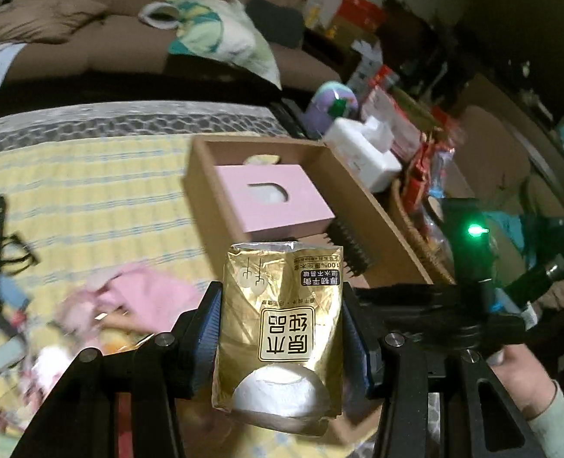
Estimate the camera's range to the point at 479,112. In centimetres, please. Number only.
124

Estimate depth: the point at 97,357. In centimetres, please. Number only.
6

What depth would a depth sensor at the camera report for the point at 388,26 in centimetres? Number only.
167

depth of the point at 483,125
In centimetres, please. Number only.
125

